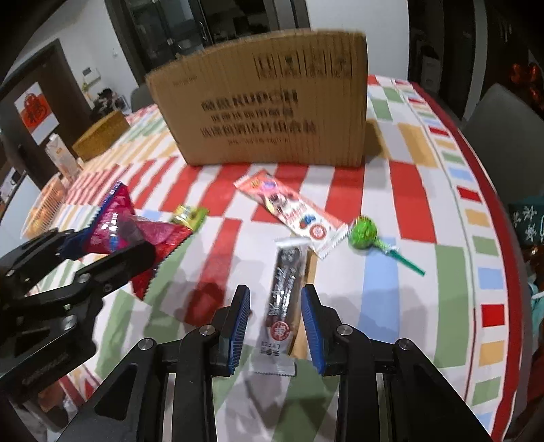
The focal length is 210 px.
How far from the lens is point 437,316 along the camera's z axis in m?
0.12

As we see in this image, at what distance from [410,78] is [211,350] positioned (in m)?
2.38

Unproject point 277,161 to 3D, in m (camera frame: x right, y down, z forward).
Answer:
(0.003, -0.086, 0.236)

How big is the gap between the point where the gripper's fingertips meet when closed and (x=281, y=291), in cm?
1.9

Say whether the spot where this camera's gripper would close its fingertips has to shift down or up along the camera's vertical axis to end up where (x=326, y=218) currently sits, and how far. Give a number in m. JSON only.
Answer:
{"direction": "up", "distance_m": 0.051}

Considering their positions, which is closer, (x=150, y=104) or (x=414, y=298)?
(x=414, y=298)

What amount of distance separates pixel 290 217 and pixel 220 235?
71 millimetres

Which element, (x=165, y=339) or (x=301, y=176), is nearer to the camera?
(x=165, y=339)

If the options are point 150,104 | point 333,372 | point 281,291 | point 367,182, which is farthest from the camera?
point 150,104

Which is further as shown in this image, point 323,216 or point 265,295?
point 323,216

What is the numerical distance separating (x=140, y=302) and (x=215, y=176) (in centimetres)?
17.6

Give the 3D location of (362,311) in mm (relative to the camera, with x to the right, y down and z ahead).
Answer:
(66, 58, 140)

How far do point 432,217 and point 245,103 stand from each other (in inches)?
8.62

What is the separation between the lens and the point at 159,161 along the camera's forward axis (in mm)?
320

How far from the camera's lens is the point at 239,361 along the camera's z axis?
136mm

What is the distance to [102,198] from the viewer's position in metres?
0.31

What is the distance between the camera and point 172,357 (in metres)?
0.07

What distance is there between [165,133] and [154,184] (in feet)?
0.68

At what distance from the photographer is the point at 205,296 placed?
169mm

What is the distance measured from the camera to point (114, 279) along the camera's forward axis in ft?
0.27

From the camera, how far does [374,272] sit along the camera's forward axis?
0.15m

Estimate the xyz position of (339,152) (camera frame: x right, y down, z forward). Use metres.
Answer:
(0.068, -0.087, 0.203)

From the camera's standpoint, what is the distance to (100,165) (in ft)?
1.42

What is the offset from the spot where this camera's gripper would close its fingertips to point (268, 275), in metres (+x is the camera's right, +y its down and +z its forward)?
(-0.007, -0.003, 0.042)

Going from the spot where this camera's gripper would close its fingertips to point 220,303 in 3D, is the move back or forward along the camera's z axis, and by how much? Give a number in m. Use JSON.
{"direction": "forward", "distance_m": 0.035}

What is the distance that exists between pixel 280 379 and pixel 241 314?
0.08 m

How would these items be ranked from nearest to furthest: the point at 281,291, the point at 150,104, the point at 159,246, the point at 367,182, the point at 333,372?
the point at 333,372 → the point at 159,246 → the point at 281,291 → the point at 367,182 → the point at 150,104
